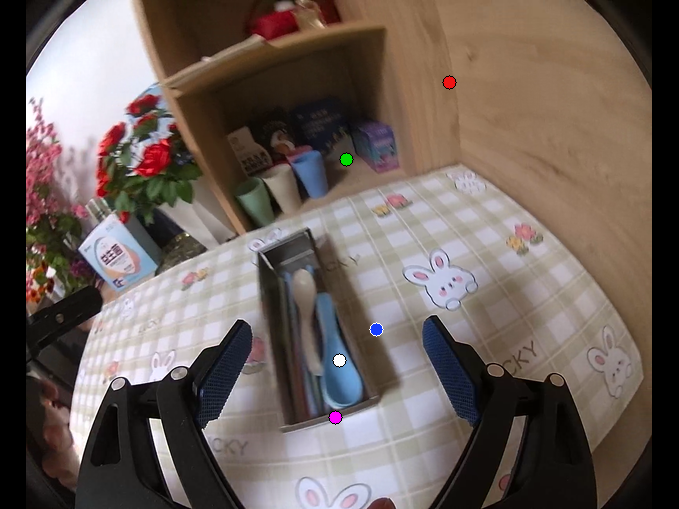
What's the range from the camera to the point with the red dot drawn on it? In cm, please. About 36.6 cm.
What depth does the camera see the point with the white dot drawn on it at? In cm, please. About 23.7 cm.
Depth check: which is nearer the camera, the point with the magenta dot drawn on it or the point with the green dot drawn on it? The point with the magenta dot drawn on it.
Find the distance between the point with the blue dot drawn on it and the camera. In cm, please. About 27.7 cm.
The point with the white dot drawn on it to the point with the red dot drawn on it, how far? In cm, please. About 54.9 cm.
